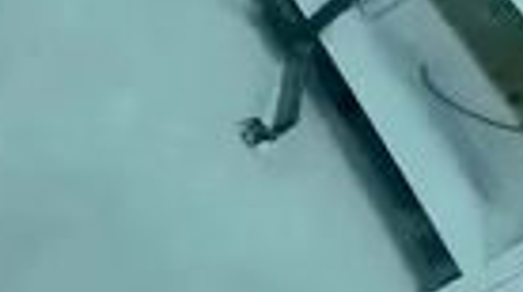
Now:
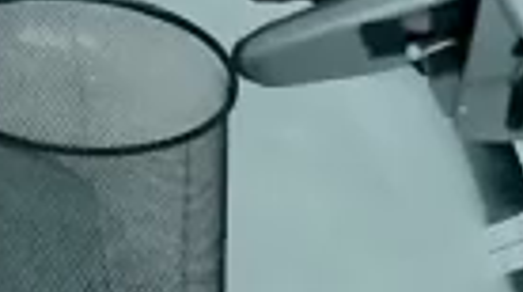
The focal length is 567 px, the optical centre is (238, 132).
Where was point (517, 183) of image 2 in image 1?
[439, 253]
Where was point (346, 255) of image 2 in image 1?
out of view
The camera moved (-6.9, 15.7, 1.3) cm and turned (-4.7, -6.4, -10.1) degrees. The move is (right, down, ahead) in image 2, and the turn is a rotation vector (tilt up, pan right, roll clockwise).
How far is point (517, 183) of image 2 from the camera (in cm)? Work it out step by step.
In image 1: (439, 253)
Lens distortion: too large to triangulate
Depth by eye ≈ 146.4 cm
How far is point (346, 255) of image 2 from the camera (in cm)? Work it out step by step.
In image 1: out of view, so can't triangulate
Depth by eye ≈ 78.2 cm
